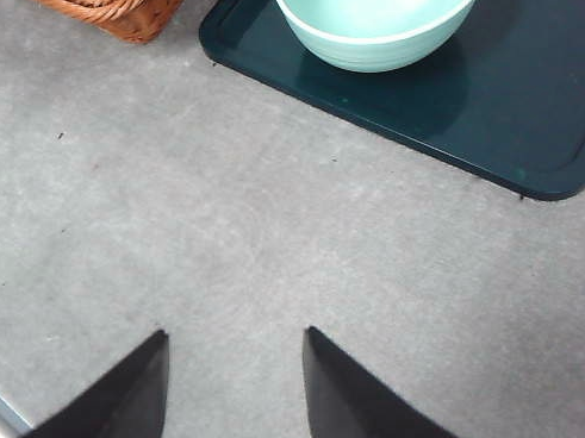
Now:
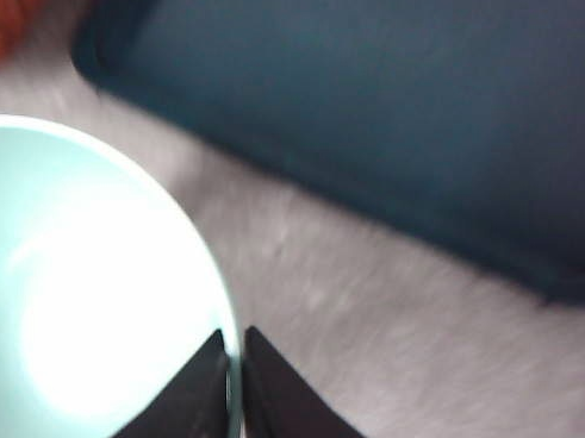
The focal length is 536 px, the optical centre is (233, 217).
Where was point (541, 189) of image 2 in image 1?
[524, 125]
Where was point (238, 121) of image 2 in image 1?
[312, 79]
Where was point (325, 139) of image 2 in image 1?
[372, 91]
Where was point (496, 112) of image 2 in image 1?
[495, 77]
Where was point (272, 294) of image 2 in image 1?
[325, 189]
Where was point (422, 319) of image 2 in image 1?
[432, 207]
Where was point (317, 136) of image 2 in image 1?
[367, 89]
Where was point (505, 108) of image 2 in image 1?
[502, 75]
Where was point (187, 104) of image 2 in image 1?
[276, 67]
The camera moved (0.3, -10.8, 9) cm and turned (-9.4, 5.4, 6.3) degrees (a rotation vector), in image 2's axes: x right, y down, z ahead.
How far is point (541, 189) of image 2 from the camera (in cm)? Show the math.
In image 1: (524, 125)
Lens distortion: small
Corrected for the turn = (524, 125) rotated by (9.4, -5.4, -6.3) degrees = (457, 8)
Disparity in y = 8 - 189 = -181 px
Pixels from centre = 8 - 217 = -209 px
Depth = (focal length * move down - pixels from centre * move ahead) / disparity = (536 * (-10.8) - (-209) * 9) / (-181) = (-5788.8 - (-1881)) / (-181) = -3907.8 / (-181) = 21.6 cm
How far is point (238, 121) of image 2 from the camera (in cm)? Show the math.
In image 1: (312, 79)
Lens distortion: small
Corrected for the turn = (312, 79) rotated by (9.4, -5.4, -6.3) degrees = (243, -24)
Disparity in y = -24 - 121 = -145 px
Pixels from centre = -24 - 217 = -241 px
Depth = (focal length * move down - pixels from centre * move ahead) / disparity = (536 * (-10.8) - (-241) * 9) / (-145) = (-5788.8 - (-2169)) / (-145) = -3619.8 / (-145) = 25.0 cm
